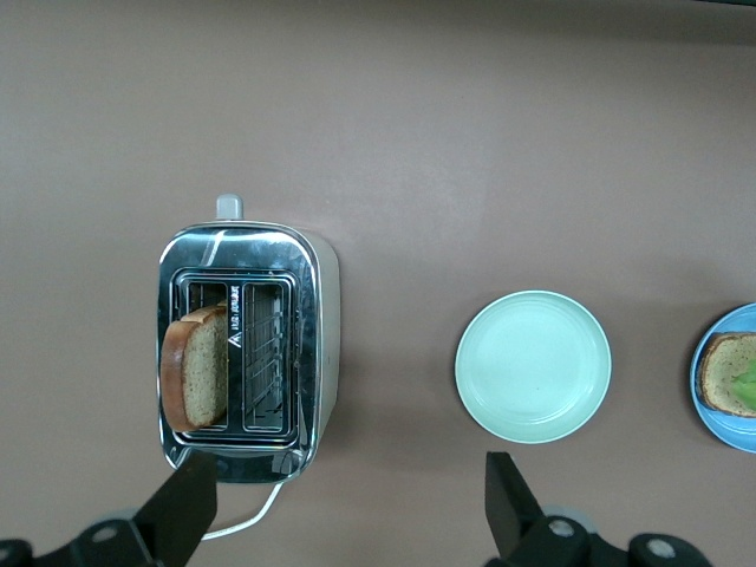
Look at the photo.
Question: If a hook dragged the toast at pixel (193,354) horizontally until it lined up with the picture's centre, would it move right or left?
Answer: Right.

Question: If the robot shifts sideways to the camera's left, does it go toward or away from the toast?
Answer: Toward.

